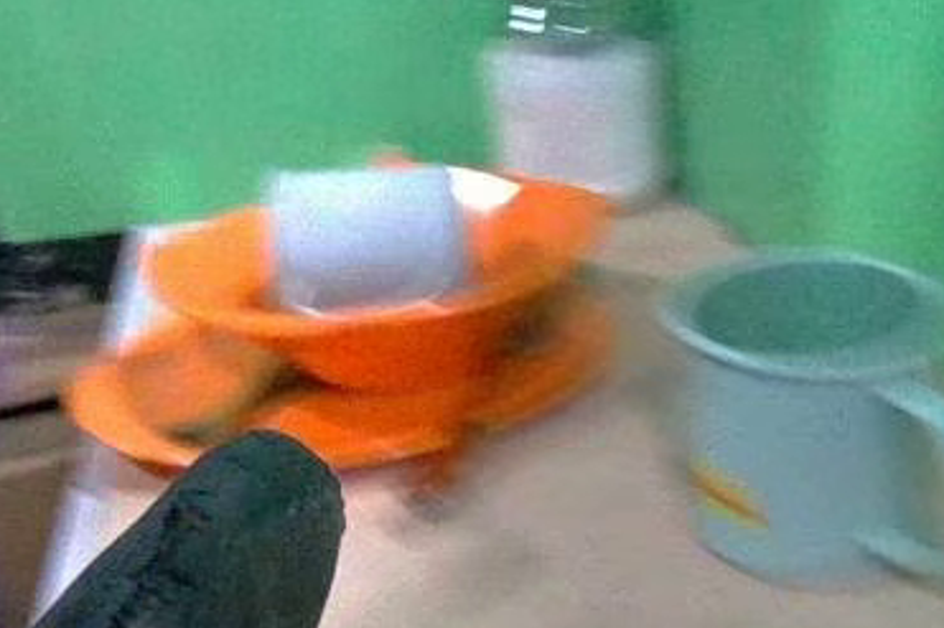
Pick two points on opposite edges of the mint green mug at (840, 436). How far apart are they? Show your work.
Physical span ≈ 10.3 cm
Endpoints: (810, 251), (864, 574)
Span in pixels = √((864 − 810)² + (574 − 251)²) = 327 px
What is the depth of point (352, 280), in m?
0.402
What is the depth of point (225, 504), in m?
0.082
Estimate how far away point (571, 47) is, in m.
0.566
